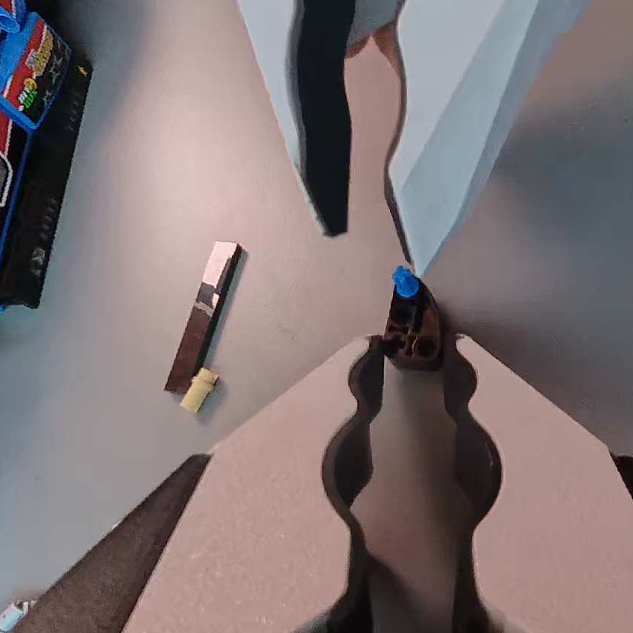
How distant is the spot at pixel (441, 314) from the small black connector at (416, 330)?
1.1 cm

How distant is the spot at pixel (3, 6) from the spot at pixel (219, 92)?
6.8 cm

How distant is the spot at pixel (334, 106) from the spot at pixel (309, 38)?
1.5 cm

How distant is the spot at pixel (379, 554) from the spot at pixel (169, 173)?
14.3 cm

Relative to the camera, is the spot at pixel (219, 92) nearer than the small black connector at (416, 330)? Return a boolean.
false

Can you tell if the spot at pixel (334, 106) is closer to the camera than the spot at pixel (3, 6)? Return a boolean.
true

